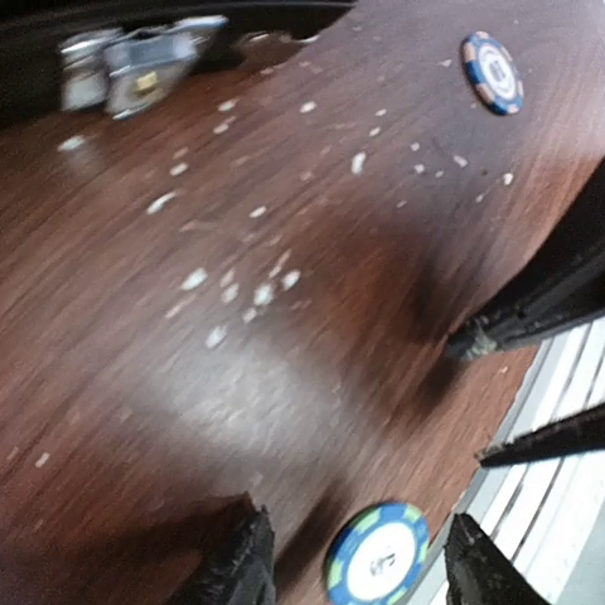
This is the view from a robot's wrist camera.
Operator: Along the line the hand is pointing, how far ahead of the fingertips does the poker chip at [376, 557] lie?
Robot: 10 millimeters
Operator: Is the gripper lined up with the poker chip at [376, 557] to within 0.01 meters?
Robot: nope
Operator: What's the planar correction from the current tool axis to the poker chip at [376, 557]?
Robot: right 5 millimeters, then down 27 millimeters
